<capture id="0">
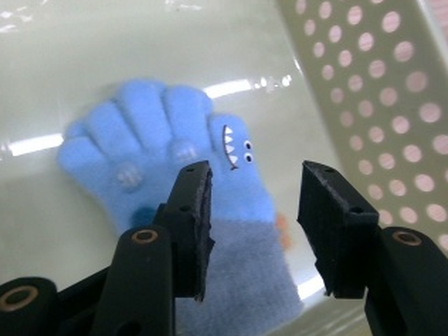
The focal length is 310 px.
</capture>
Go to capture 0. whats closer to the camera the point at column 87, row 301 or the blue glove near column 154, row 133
The point at column 87, row 301
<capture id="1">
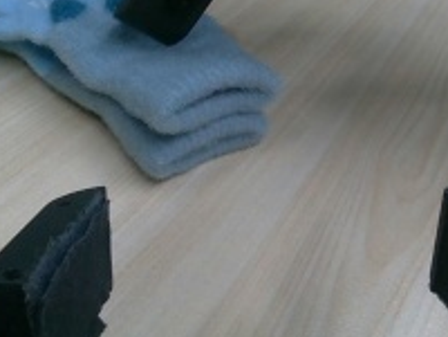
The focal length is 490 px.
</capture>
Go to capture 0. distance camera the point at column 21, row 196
14.8 centimeters
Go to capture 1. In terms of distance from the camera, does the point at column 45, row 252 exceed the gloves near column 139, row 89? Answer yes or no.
No
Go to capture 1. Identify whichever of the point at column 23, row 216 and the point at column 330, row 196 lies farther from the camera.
The point at column 330, row 196
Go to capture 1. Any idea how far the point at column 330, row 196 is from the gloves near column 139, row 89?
8.0 centimeters
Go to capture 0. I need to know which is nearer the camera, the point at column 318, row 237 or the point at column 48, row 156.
The point at column 318, row 237
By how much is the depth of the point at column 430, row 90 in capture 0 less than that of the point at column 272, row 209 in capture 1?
4.4 centimeters
